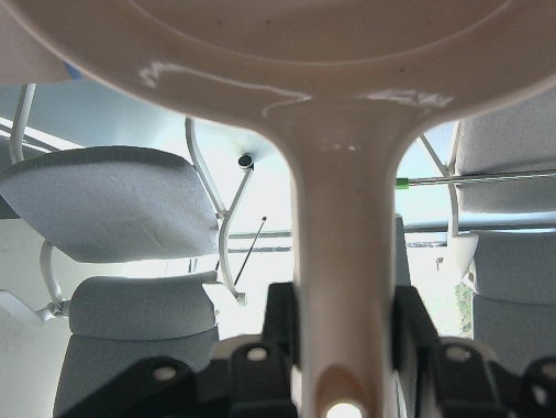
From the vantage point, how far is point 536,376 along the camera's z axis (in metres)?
0.099

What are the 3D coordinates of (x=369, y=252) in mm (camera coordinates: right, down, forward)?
(26, 12, 143)

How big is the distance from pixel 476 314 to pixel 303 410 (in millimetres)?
1212

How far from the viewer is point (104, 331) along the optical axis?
1491 millimetres

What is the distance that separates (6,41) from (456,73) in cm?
42.1

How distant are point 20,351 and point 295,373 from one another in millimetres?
1991

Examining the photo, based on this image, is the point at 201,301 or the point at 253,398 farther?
the point at 201,301

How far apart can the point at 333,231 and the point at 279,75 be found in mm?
59

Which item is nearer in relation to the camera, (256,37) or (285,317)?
(285,317)

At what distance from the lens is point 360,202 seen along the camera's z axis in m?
0.143

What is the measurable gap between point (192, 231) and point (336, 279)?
4.208 feet

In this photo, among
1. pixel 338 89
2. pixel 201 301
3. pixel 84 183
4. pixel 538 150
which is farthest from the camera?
pixel 201 301

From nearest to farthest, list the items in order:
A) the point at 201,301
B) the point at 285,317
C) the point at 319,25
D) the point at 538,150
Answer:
the point at 285,317
the point at 319,25
the point at 538,150
the point at 201,301

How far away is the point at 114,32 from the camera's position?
0.164m

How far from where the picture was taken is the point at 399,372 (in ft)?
0.455

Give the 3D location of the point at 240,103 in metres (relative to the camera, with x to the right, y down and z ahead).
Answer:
(-0.012, -0.032, 0.155)

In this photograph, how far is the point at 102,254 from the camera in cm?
147.4

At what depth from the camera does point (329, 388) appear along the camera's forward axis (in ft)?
0.466

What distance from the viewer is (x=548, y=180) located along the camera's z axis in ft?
4.097

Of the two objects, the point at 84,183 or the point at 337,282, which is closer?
the point at 337,282

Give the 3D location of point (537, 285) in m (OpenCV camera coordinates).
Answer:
(0.630, 0.186, 1.205)

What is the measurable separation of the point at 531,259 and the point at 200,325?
0.888 m

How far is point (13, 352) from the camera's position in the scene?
1.843 m
